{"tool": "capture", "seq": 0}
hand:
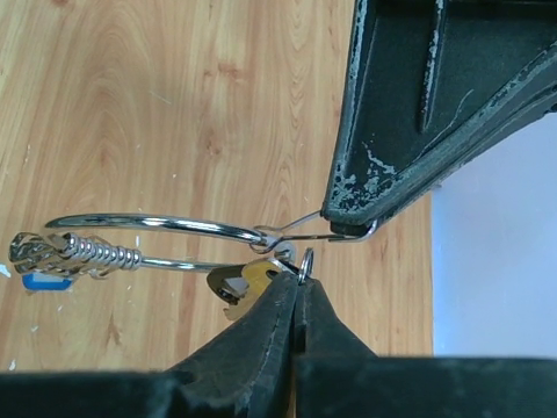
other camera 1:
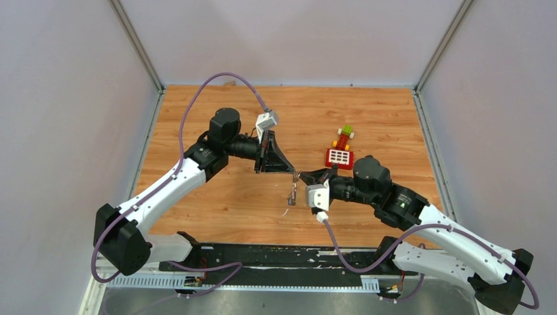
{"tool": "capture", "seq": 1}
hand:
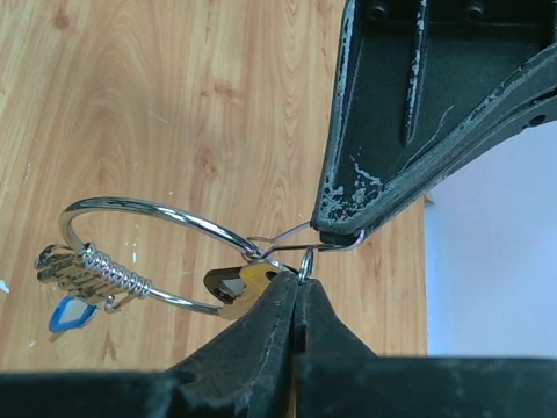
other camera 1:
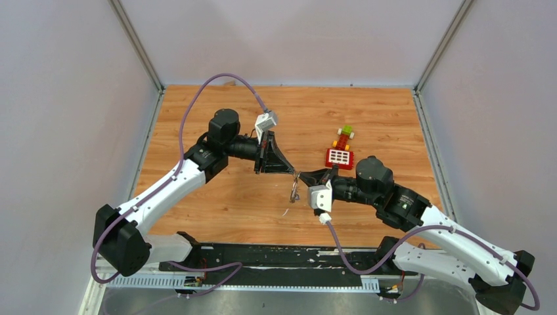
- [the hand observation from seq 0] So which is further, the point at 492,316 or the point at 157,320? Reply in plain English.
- The point at 492,316 sits farther back.
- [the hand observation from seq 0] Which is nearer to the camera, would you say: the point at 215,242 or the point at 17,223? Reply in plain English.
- The nearer one is the point at 17,223.
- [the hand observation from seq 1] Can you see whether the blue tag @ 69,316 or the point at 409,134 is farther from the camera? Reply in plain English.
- The blue tag @ 69,316 is further away.
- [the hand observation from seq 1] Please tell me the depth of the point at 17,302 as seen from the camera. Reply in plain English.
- Roughly 35.0 cm.
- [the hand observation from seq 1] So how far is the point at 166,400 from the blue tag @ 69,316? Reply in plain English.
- Around 37.0 cm.
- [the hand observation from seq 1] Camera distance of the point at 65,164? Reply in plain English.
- Around 39.5 cm.
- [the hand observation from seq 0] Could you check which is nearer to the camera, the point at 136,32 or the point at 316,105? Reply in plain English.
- The closer one is the point at 136,32.
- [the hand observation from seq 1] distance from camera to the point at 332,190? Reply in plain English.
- The point at 332,190 sits about 14.8 cm away.
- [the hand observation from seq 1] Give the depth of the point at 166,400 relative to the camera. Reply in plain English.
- Looks like 3.6 cm.
